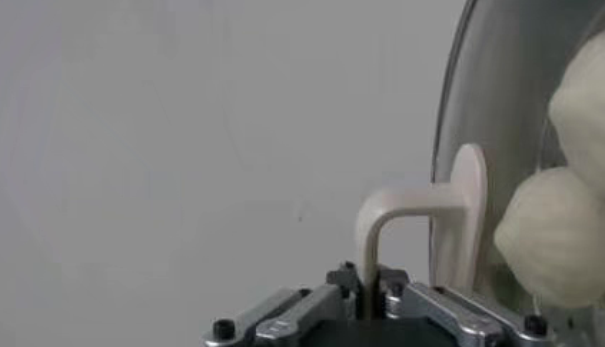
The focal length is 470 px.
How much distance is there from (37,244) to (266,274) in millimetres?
244

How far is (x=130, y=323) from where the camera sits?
0.533 m

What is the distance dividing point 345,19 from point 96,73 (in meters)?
0.256

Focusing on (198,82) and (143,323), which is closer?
(198,82)

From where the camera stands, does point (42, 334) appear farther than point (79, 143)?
Yes

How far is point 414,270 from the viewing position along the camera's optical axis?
51.3cm

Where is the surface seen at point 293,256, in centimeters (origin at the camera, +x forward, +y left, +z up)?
(51.3, 0.8, -8.9)

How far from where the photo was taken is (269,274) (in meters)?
0.518

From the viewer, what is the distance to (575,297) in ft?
0.765

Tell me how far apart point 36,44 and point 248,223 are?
0.277 metres

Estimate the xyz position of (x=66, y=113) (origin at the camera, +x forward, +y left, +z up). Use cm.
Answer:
(49.6, 23.9, 6.1)

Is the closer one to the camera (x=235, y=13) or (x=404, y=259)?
(x=235, y=13)

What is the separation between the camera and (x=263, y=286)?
520 millimetres

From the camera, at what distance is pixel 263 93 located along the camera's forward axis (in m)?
0.482

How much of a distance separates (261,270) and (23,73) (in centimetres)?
31.4

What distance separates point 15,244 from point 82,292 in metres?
0.085

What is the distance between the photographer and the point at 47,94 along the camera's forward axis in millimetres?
493

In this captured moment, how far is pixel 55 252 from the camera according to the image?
1.712 ft

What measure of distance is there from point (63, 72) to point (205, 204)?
194mm

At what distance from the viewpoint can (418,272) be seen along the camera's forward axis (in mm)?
513

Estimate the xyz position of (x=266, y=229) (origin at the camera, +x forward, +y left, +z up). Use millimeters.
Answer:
(508, 37, -59)
